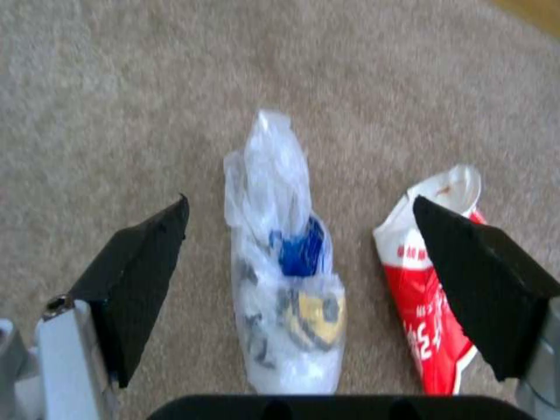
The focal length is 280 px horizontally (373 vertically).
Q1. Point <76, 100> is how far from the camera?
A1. Point <76, 100> is at a depth of 243 mm.

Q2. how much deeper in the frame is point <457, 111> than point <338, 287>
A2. Along the optical axis, point <457, 111> is offset behind point <338, 287> by 159 mm.

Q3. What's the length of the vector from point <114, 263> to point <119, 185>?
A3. In the real scene, point <114, 263> and point <119, 185> are separated by 176 mm, point to point.

